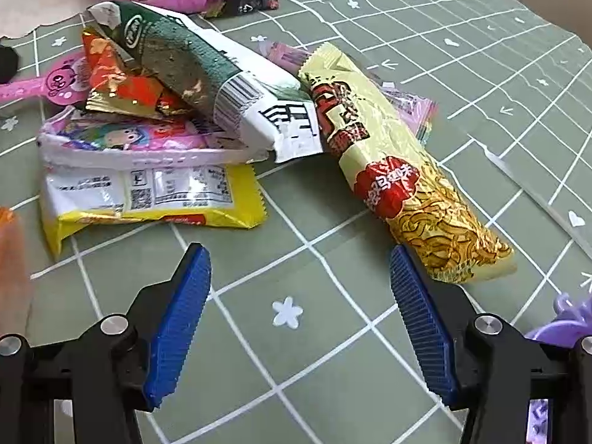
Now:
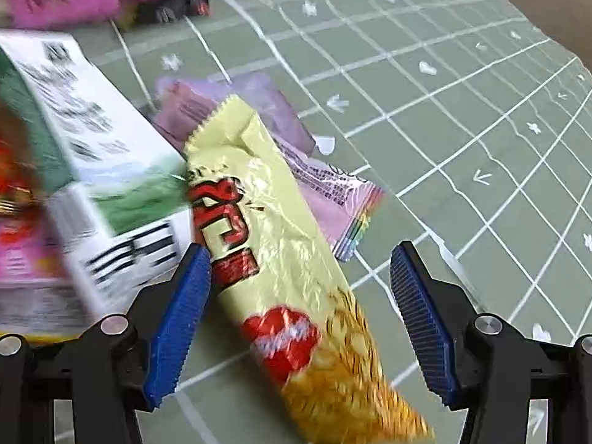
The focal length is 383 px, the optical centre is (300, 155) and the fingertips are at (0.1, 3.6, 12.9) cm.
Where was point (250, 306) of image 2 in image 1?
[367, 158]
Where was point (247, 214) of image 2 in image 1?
[356, 102]
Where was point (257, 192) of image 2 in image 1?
[359, 90]
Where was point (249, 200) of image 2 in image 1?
[355, 94]
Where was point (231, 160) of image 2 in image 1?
[336, 74]
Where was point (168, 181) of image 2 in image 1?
[294, 88]
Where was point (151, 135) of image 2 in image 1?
[272, 66]
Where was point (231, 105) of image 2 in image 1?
[325, 48]
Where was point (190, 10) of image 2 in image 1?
[262, 4]
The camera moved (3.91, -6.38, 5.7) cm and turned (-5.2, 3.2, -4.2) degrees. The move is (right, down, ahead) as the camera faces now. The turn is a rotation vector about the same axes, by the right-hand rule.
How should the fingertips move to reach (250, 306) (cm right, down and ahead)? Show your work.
In image 1: (367, 158)
Lens distortion: small
Corrected for the turn = (367, 158) rotated by (5.2, -3.2, 4.2) degrees = (346, 127)
Shift in y = 127 - 306 = -179 px
Pixels from centre = 127 - 155 = -28 px
Depth = (focal length * move down - pixels from centre * move ahead) / shift = (383 * (-6.38) - (-28) * 5.7) / (-179) = (-2443.54 - (-159.6)) / (-179) = -2283.94 / (-179) = 12.8 cm
Right of the camera: about -1.8 cm
Down from the camera: about 5.3 cm
From the fingertips = (right, down, depth) - fingertips = (-1.8, 5.3, 12.8) - (0.1, 3.6, 12.9) = (-1.9, 1.7, -0.1) cm
Between the fingers? maybe
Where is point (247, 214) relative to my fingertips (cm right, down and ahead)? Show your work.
In image 1: (356, 102)
Lens distortion: small
Corrected for the turn = (356, 102) rotated by (5.2, -3.2, 4.2) degrees = (340, 70)
Shift in y = 70 - 214 = -144 px
Pixels from centre = 70 - 155 = -85 px
Depth = (focal length * move down - pixels from centre * move ahead) / shift = (383 * (-6.38) - (-85) * 5.7) / (-144) = (-2443.54 - (-484.5)) / (-144) = -1959.04 / (-144) = 13.6 cm
Right of the camera = (x - centre x) * depth / focal length = (247 - 300) * 13.6 / 383 = -1.9 cm
Down from the camera = (y - centre y) * depth / focal length = (214 - 155) * 13.6 / 383 = 2.1 cm
From the fingertips = (right, down, depth) - fingertips = (-1.9, 2.1, 13.6) - (0.1, 3.6, 12.9) = (-2.0, -1.5, 0.7) cm
Between the fingers? maybe
